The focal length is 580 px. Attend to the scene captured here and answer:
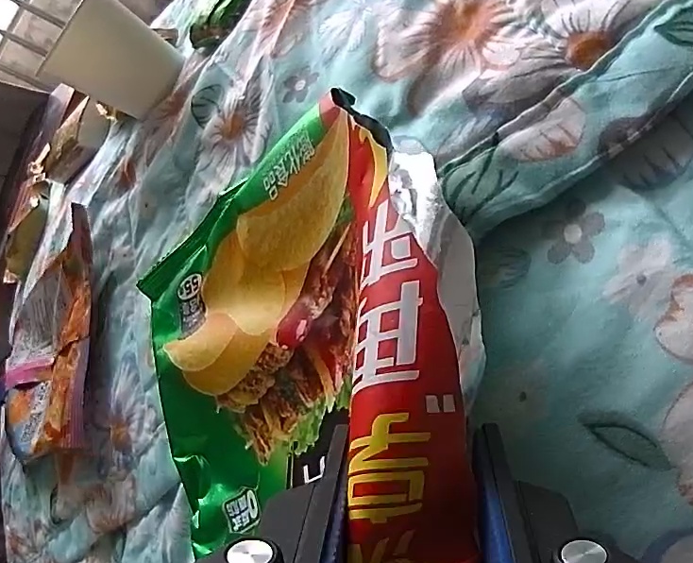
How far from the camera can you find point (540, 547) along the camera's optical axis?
7.7cm

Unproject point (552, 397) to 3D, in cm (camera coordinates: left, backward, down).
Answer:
(-4.7, -12.5, 2.6)

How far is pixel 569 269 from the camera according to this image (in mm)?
132

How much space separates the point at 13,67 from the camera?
6.555 ft

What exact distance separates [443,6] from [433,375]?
0.140 m

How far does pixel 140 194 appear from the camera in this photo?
1.010 feet

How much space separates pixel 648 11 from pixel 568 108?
35 millimetres

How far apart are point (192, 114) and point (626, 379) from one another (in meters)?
0.247

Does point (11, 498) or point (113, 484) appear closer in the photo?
point (113, 484)

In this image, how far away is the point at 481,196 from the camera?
14.5 centimetres

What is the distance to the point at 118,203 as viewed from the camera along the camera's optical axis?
330mm

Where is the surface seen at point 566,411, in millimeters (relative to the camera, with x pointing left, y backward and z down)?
(-49, -122, 29)

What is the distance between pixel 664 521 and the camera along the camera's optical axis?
9.8cm

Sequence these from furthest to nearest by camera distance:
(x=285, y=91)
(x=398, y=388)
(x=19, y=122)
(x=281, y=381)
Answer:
(x=19, y=122), (x=285, y=91), (x=281, y=381), (x=398, y=388)

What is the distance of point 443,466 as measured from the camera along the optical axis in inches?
3.52

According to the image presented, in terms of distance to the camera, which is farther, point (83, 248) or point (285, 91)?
point (83, 248)

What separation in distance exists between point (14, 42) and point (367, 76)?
2.359 meters

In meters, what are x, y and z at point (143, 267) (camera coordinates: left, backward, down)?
(0.105, -0.286, -0.008)

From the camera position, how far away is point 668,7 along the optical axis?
0.391 feet

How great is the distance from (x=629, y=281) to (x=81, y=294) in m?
0.281

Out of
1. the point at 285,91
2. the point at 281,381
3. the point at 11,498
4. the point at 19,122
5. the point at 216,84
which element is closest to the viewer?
the point at 281,381

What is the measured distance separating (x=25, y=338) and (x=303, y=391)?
0.326 metres

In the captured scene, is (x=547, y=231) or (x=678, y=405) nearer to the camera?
(x=678, y=405)
